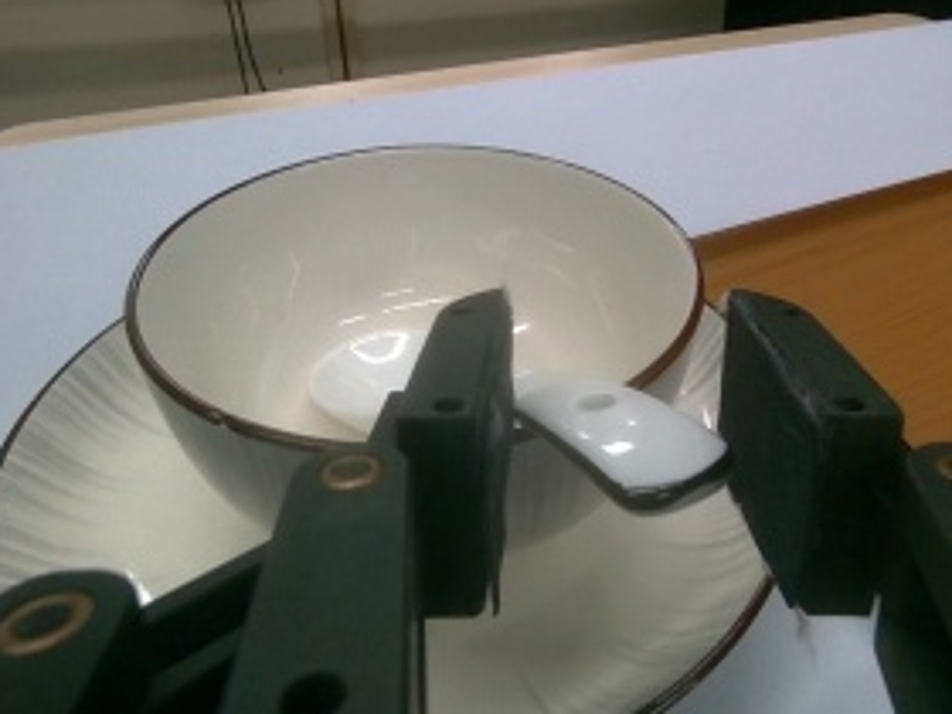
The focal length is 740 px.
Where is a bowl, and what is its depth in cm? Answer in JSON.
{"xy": [304, 273], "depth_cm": 19.1}
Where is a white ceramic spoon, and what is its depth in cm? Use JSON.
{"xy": [644, 450], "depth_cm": 8.1}
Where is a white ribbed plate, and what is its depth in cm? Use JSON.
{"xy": [634, 589], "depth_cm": 16.2}
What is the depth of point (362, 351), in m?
0.199
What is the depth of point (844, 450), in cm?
7.2
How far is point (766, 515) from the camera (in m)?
0.087
